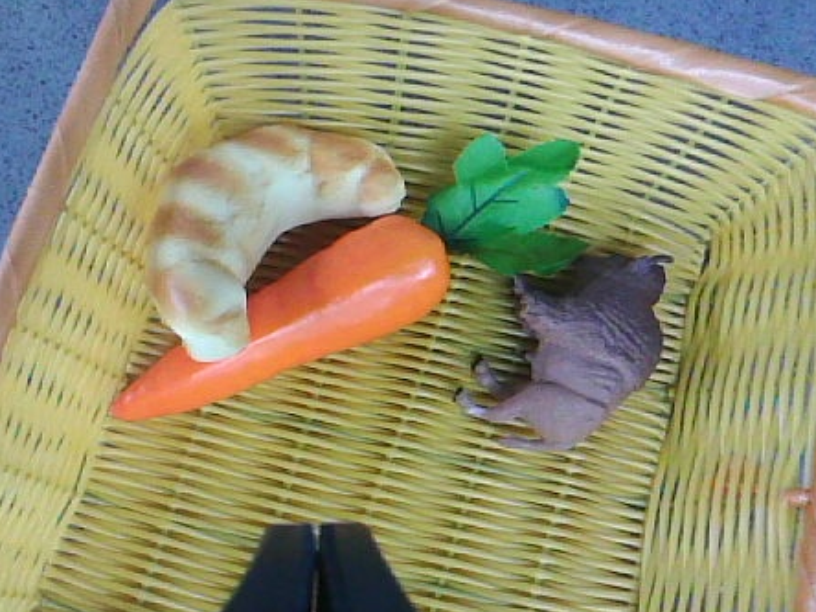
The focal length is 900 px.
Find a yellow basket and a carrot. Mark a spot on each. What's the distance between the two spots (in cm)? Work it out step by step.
Yellow basket: pixel (634, 585), depth ≈ 34.4 cm
Carrot: pixel (381, 276), depth ≈ 33.5 cm
Gap in the image plane ≈ 15.1 cm
Depth gap = 34.4 − 33.5 = 0.9 cm
Straight-line distance = √(gap in the image plane² + depth gap²) = √(15.1² + 0.9²) = 15.1 cm
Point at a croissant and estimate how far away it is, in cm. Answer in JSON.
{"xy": [267, 181], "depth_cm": 34.0}
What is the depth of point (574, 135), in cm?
36.0
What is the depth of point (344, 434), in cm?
36.0
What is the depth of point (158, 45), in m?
0.349
